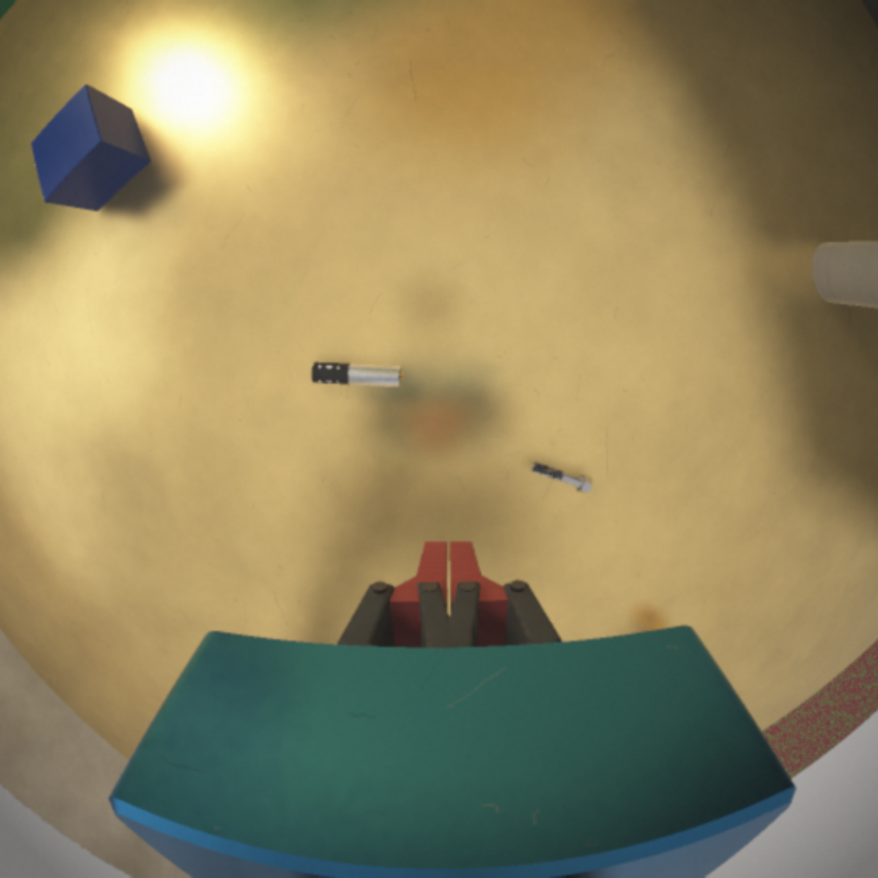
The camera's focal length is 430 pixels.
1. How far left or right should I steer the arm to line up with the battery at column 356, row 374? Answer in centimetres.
Left by 4.4 centimetres
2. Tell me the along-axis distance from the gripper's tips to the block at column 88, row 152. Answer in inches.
Approx. 0.9 inches
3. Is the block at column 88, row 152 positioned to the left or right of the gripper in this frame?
Left
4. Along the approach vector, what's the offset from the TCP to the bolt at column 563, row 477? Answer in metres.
Approx. 0.075 metres
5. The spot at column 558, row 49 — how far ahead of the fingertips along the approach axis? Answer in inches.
Approx. 3.1 inches
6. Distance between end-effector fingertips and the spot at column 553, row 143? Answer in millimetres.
Approx. 207 millimetres
